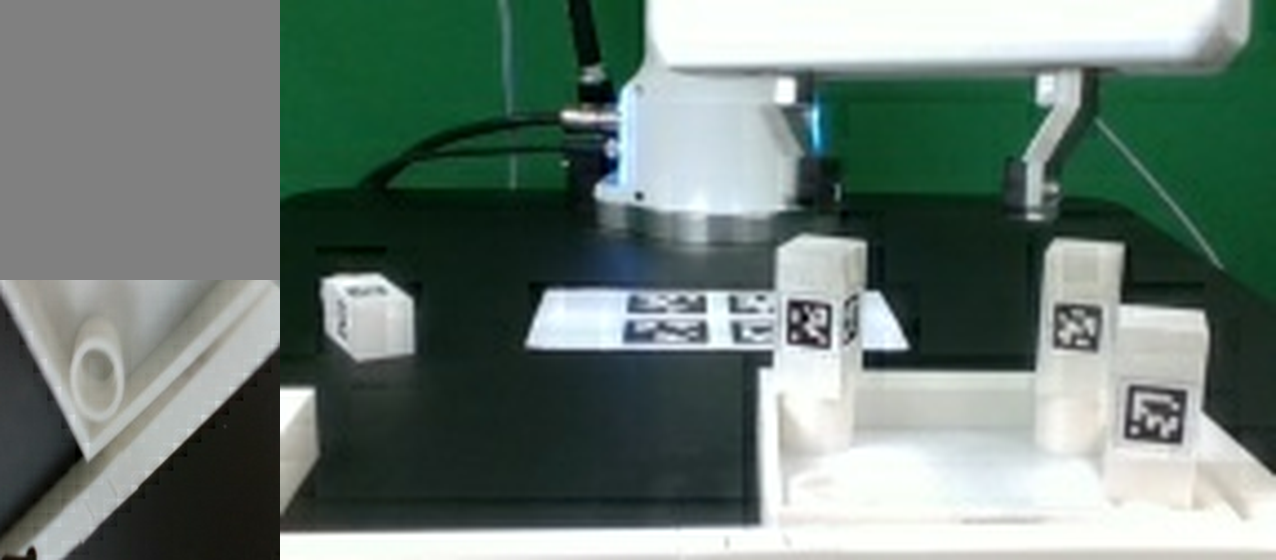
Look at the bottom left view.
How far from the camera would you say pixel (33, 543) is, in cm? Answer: 20.6
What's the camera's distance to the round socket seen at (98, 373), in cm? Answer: 19.6
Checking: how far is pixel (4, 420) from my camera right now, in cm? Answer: 20.7
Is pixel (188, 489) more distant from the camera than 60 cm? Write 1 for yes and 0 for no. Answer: 0
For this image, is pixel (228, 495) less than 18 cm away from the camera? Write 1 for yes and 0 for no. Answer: 0
